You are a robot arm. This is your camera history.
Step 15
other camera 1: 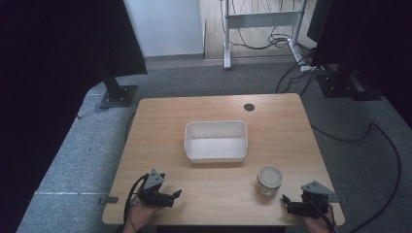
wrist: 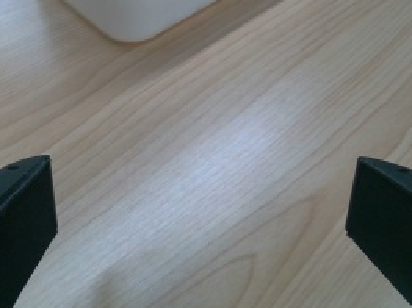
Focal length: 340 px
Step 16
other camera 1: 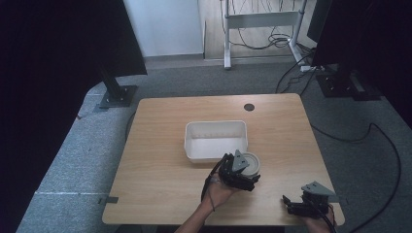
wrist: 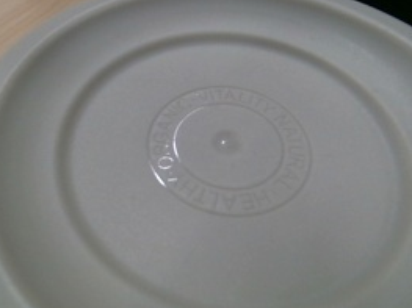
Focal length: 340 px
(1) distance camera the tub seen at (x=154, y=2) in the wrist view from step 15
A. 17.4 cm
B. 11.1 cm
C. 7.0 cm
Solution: A
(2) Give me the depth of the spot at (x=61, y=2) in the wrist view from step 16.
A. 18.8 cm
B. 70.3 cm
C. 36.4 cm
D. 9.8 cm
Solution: C
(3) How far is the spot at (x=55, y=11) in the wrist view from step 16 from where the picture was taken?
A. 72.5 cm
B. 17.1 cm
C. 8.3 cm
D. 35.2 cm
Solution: D
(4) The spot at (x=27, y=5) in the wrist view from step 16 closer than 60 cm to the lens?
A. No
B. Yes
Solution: B
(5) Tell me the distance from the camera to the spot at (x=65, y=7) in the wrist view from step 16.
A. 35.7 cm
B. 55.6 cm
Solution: A
